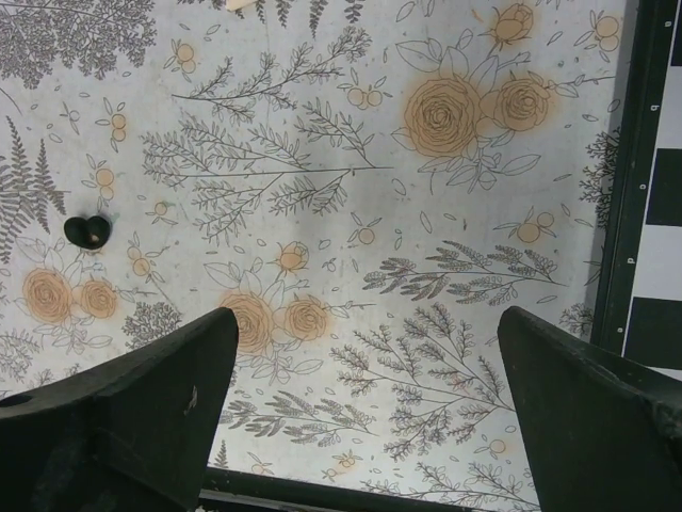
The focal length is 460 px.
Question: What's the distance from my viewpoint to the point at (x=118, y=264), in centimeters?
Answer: 31.1 cm

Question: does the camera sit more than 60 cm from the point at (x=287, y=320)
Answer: no

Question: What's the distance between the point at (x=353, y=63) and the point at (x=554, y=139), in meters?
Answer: 0.114 m

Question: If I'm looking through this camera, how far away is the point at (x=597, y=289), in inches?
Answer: 9.4 in

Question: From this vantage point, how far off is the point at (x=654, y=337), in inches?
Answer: 8.6 in

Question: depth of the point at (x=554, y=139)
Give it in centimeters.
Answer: 23.2 cm

